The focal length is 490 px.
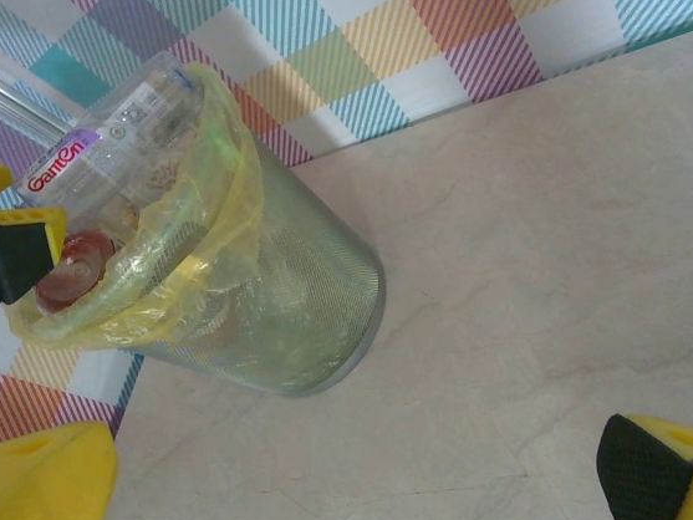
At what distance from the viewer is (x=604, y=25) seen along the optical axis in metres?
0.502

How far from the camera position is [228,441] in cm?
59.7

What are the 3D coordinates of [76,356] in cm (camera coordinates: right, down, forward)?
(-43.1, 15.4, 77.7)

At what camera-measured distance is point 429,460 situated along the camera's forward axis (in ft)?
1.418

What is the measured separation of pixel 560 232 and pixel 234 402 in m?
0.434

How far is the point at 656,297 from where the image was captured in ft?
1.254

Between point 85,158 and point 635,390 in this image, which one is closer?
point 635,390

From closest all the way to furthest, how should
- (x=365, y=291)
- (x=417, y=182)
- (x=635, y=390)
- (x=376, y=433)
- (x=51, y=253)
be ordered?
1. (x=51, y=253)
2. (x=635, y=390)
3. (x=376, y=433)
4. (x=365, y=291)
5. (x=417, y=182)

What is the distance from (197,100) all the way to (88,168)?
10.8 cm

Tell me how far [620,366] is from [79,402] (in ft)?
2.499

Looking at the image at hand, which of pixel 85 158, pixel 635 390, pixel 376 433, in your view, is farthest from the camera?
pixel 376 433

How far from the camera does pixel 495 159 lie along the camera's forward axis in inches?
21.48

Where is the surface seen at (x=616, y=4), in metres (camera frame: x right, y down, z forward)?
(0.269, -0.255, 0.481)

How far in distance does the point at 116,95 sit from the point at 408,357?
0.364m

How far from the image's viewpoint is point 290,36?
58.1 cm

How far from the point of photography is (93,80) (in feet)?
2.286

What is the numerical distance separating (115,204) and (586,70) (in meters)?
0.497

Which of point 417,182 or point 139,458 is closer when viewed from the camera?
point 417,182

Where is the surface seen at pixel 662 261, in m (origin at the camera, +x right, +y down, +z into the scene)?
(0.256, 0.001, 0.392)

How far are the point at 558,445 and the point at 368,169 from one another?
1.388ft

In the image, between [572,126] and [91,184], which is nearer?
[91,184]

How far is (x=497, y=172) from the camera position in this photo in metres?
0.536

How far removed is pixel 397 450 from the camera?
0.456 m
